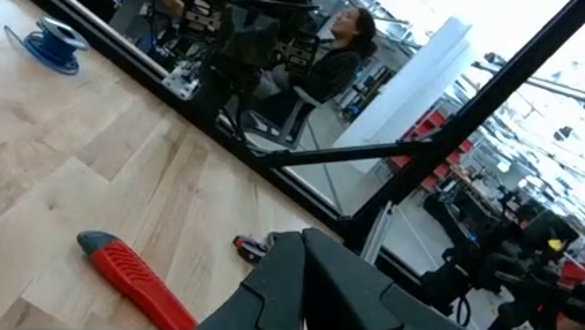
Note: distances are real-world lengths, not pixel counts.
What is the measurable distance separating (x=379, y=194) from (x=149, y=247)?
51.5 cm

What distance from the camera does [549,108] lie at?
497.2 cm

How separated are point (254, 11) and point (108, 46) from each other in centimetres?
28.2

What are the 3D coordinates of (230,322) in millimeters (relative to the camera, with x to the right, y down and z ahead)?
(-9, 22, 60)

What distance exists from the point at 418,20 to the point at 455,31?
0.447m

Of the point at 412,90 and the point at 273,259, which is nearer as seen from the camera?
the point at 273,259

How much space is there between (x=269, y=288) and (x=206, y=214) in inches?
17.80

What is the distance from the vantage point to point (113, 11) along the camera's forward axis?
2158 millimetres

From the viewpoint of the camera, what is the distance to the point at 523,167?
5.102 metres

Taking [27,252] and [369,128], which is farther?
[369,128]

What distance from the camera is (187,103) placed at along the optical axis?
72.9cm

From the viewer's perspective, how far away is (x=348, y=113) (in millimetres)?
5428

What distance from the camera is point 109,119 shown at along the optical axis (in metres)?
0.524

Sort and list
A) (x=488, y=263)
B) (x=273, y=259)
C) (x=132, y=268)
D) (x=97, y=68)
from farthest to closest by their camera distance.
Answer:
1. (x=488, y=263)
2. (x=97, y=68)
3. (x=132, y=268)
4. (x=273, y=259)

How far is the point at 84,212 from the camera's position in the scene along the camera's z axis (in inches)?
14.04

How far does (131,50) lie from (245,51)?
0.993ft

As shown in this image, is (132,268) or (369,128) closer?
(132,268)

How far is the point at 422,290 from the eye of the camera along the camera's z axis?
886mm

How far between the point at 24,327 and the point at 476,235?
0.864 meters

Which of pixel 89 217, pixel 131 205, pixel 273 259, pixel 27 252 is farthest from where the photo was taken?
pixel 131 205

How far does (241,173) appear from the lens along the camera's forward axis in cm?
71.9

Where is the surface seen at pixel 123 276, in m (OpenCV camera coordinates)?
(-0.124, 0.082, 0.308)

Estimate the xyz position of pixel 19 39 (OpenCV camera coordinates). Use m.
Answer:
(-0.340, -0.156, 0.515)
